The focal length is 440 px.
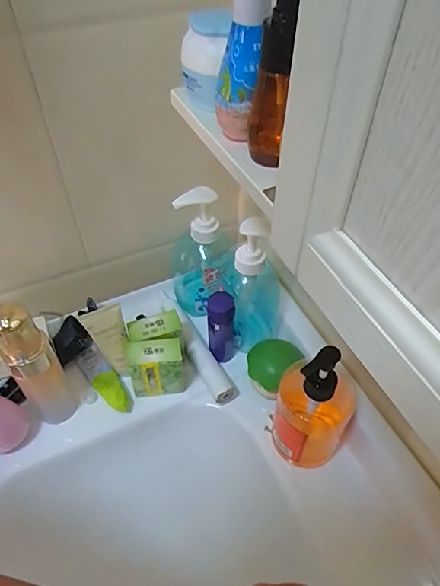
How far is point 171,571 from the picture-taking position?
47.2 cm

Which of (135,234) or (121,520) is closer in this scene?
(121,520)

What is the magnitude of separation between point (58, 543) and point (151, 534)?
0.097m

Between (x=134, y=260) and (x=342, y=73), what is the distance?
0.504m

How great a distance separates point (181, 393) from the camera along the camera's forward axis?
54.4 centimetres

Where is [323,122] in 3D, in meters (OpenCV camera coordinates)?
(0.045, -0.075, 0.194)

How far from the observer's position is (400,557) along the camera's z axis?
431 mm

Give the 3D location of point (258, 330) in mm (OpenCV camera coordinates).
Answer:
(52, 51, 602)

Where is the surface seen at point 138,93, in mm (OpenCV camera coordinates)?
(-87, -214, 479)

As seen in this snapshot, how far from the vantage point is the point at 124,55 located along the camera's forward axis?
0.409 meters

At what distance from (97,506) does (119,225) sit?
0.387 meters

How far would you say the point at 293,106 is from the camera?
0.691ft

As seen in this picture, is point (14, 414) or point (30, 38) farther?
point (14, 414)

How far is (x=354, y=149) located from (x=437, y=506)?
393 millimetres

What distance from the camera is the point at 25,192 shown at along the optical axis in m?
0.580

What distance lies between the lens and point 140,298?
62.9 cm

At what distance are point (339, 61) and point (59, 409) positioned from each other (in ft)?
1.559

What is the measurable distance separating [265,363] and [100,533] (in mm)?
258

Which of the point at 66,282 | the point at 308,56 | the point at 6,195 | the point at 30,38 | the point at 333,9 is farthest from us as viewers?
the point at 66,282

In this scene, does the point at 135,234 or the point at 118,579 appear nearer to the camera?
the point at 118,579

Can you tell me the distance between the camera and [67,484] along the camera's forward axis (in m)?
0.487

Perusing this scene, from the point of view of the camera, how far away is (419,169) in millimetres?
164

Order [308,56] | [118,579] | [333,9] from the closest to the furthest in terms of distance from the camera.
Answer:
1. [333,9]
2. [308,56]
3. [118,579]
